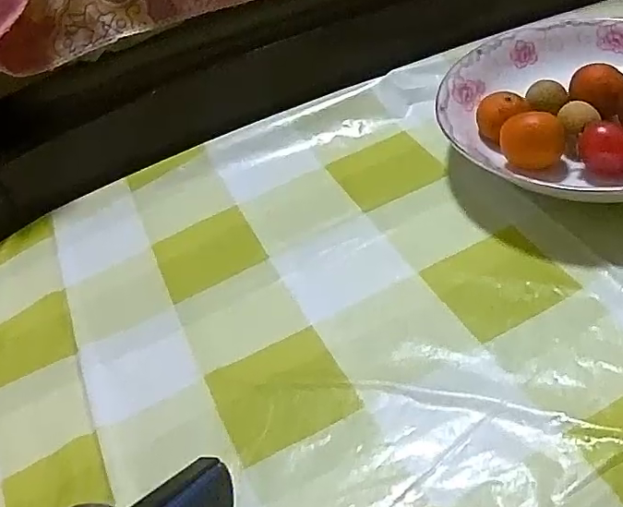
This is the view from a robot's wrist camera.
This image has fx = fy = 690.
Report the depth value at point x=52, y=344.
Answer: 34.2 centimeters
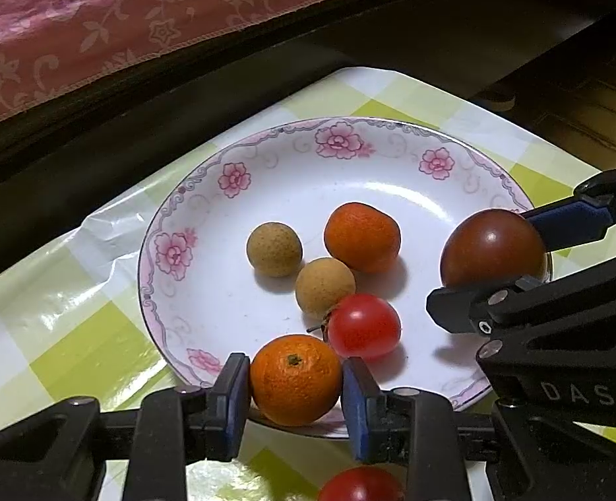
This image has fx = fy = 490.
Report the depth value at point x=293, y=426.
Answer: 14.4 centimeters
